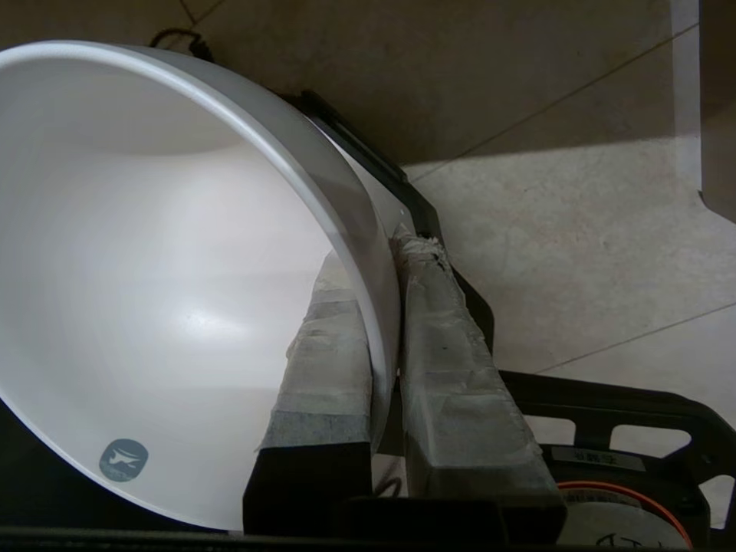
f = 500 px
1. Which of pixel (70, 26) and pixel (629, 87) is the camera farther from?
pixel (70, 26)
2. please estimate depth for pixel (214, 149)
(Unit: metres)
0.122 metres
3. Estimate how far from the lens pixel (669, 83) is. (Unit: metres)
0.585 metres
